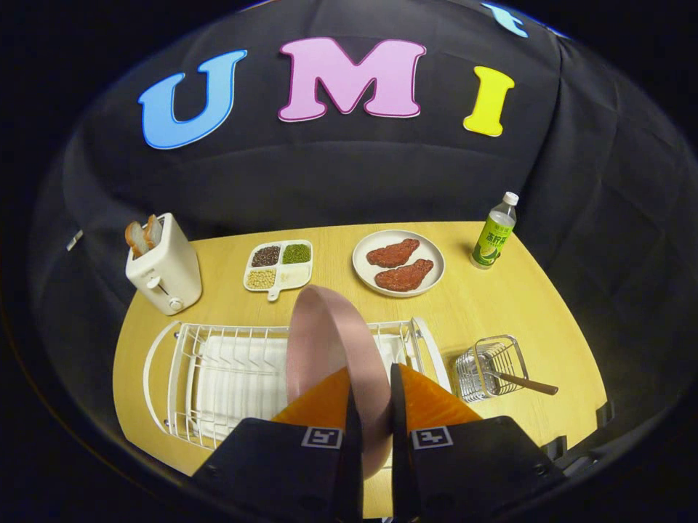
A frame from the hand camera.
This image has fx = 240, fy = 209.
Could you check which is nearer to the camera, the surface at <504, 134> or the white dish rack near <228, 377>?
white dish rack near <228, 377>

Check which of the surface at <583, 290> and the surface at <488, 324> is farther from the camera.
surface at <583, 290>

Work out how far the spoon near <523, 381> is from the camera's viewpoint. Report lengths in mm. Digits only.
204

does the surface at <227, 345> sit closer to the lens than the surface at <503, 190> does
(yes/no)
yes

